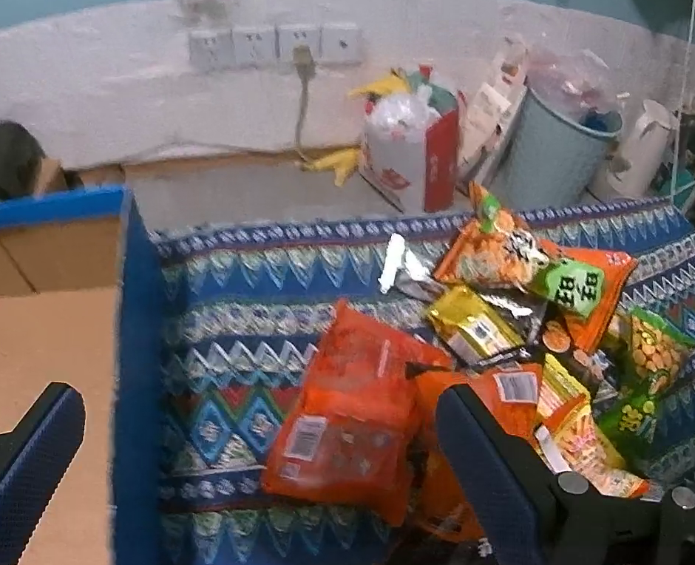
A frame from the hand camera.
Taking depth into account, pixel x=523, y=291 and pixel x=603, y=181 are 102.0 cm apart.
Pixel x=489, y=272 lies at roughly 33.4 cm from the camera.
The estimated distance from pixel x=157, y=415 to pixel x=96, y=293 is 13.6 cm.
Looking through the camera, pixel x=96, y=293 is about 34.6 cm away.
